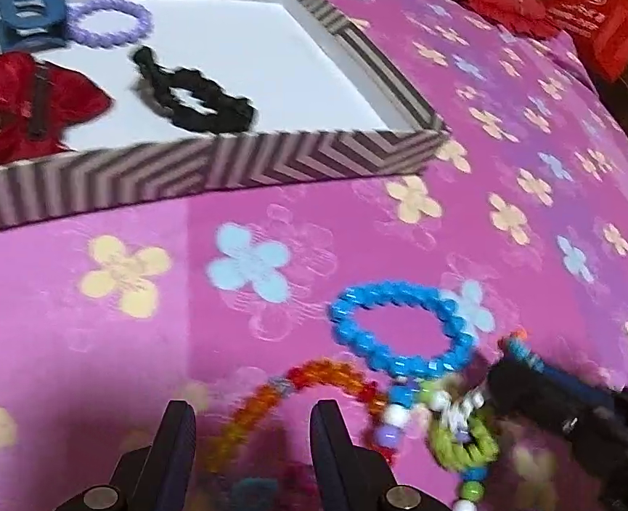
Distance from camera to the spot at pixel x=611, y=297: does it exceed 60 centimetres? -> No
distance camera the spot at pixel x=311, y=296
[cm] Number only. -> 19.3
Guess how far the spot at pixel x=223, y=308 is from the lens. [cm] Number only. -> 17.5
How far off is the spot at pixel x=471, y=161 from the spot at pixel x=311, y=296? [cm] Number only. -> 19.3
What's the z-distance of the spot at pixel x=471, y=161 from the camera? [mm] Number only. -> 316
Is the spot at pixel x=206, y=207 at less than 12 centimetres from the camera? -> No
